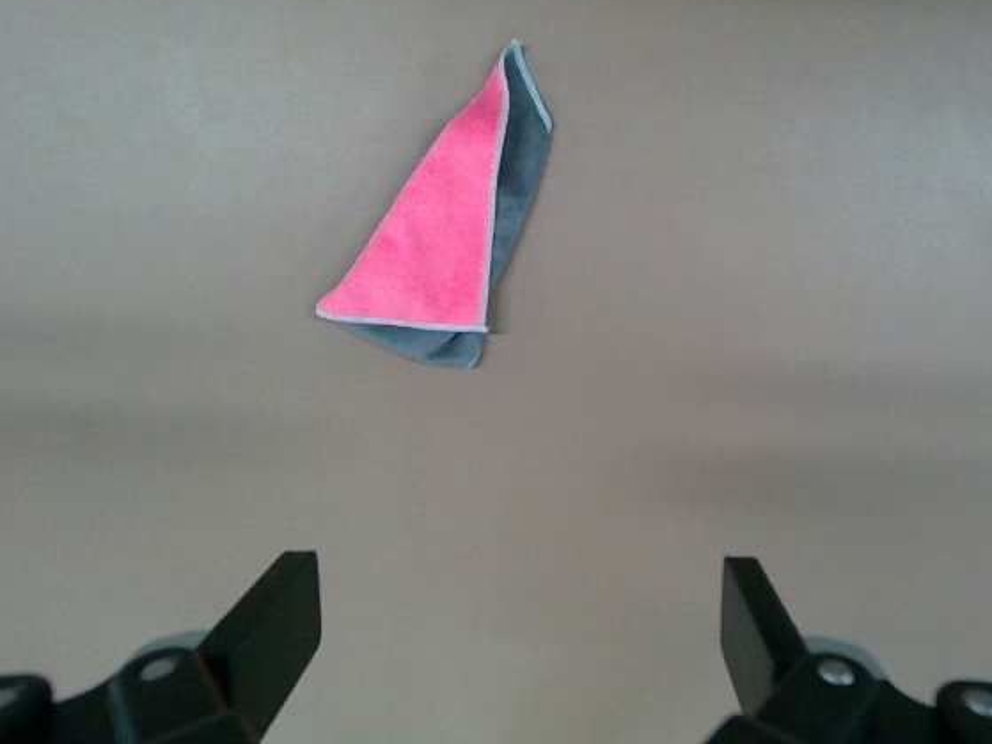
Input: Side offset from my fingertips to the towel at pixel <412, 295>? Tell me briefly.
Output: Probably 11.2cm to the left.
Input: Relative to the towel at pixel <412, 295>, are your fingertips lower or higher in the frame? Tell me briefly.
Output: In the frame, the fingertips appear lower than the towel at pixel <412, 295>.
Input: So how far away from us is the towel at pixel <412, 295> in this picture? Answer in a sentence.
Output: I'd estimate 54.4cm.
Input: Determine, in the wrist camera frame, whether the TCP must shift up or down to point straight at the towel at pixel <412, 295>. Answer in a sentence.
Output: The gripper should go up.
